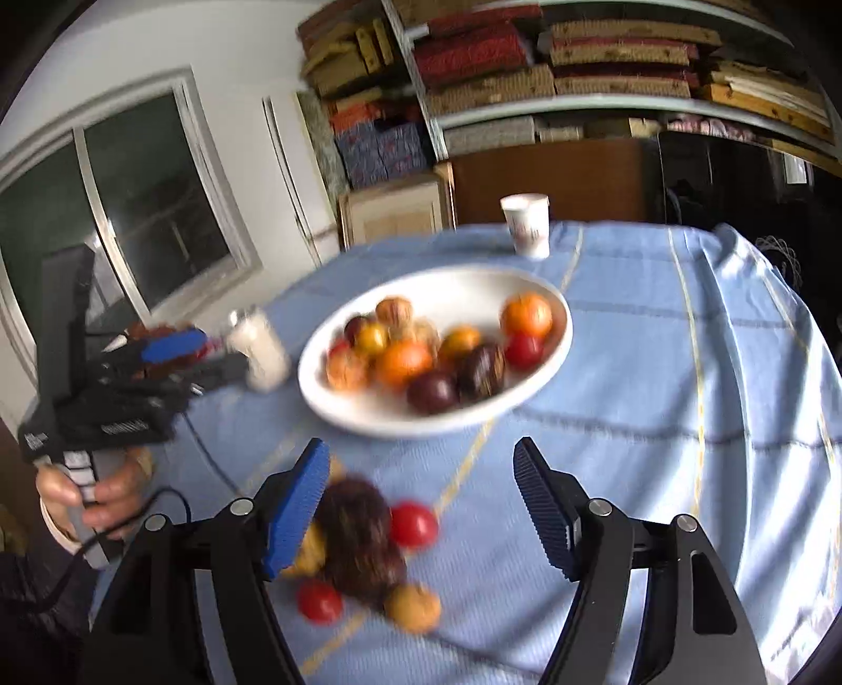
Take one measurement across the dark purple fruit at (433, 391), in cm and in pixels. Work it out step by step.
Real size ≈ 3.5 cm
Endpoints: (407, 398), (455, 386)
Apparent size = sqrt((455 - 407)^2 + (398 - 386)^2) = 49 px
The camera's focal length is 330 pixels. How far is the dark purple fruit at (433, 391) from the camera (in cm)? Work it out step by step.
Depth = focal length * real size / apparent size = 330 * 3.5 / 49 = 23.6 cm
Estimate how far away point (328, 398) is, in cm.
27.7
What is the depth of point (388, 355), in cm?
25.7
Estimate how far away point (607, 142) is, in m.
0.826
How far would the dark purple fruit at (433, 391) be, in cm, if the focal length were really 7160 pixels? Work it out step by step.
Depth = focal length * real size / apparent size = 7160 * 3.5 / 49 = 511.4 cm
